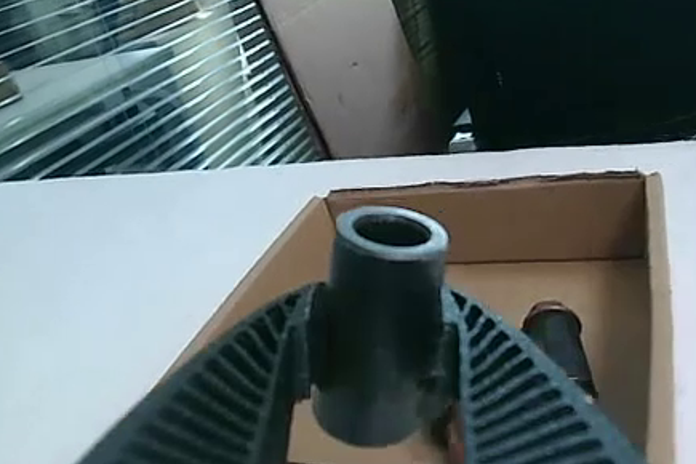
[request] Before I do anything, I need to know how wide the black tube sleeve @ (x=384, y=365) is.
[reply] 0.8 in
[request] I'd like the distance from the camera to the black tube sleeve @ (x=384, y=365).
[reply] 4.7 in
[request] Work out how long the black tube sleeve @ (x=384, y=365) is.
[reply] 1.6 in
